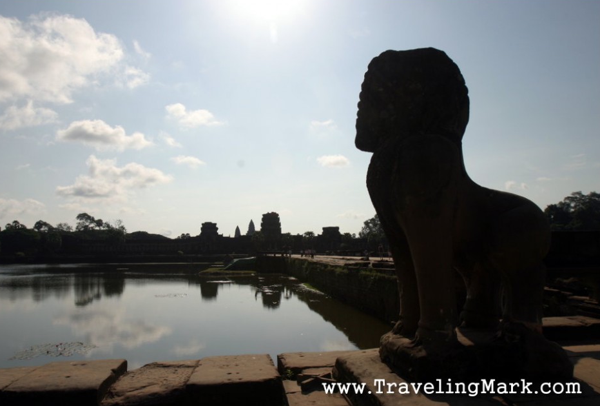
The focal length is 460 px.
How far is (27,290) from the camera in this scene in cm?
1825

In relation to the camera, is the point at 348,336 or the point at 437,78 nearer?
the point at 437,78

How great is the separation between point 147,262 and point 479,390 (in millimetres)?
44970

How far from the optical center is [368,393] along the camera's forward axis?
2.37m

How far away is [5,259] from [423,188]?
5364 cm

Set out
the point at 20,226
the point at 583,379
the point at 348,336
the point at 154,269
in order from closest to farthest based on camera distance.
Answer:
the point at 583,379 → the point at 348,336 → the point at 154,269 → the point at 20,226

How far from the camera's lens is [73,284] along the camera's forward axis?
2107cm

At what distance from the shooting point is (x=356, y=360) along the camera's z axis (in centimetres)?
285

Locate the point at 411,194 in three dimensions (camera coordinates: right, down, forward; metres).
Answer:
(0.61, -0.05, 2.51)

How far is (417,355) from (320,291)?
16320 millimetres

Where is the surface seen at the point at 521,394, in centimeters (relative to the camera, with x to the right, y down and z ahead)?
(110, 96, 230)

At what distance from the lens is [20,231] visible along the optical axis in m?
56.8

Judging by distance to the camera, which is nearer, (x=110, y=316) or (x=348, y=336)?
(x=348, y=336)

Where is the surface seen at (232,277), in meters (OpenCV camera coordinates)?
(-3.85, 4.27, 26.04)

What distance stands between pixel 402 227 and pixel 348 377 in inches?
37.6

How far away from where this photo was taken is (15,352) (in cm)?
786

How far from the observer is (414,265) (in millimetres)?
2644

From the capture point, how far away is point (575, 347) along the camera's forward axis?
3530mm

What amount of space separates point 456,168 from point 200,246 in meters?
55.0

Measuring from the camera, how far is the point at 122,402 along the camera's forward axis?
2.50m

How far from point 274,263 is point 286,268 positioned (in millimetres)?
3022

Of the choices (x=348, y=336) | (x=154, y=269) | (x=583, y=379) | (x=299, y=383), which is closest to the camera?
(x=583, y=379)

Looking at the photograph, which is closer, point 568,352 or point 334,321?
point 568,352
